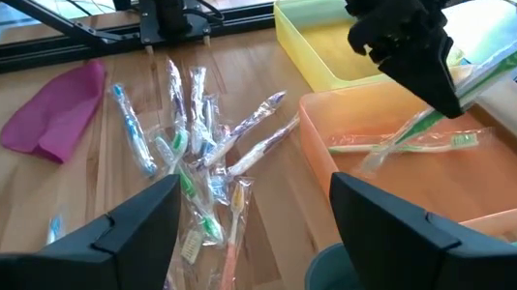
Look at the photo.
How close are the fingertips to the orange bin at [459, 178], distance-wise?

341 millimeters.

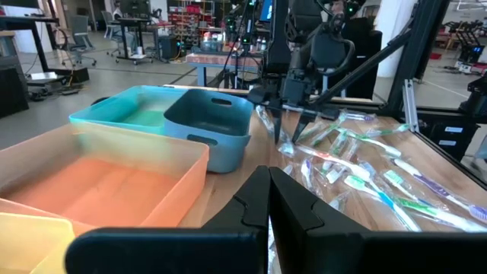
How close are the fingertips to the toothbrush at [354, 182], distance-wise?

338 millimeters.

